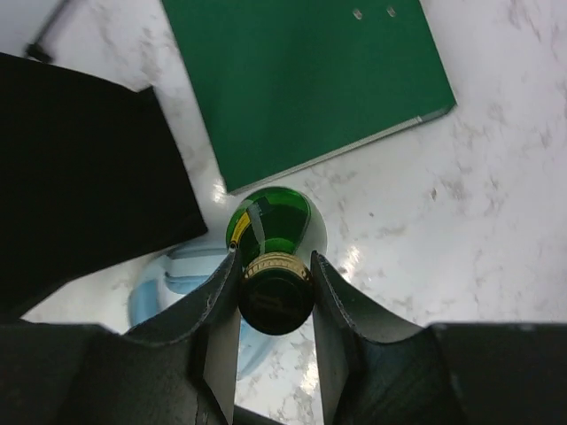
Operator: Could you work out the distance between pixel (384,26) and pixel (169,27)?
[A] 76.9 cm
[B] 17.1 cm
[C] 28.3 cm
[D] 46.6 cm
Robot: C
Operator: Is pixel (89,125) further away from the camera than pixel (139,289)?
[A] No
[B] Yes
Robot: A
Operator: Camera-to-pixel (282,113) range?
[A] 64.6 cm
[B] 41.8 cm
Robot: B
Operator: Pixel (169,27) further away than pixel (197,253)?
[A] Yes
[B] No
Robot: A
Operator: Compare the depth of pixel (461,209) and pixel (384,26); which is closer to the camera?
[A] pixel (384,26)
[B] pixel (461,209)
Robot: A
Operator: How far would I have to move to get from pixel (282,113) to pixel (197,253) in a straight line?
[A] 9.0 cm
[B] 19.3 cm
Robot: B
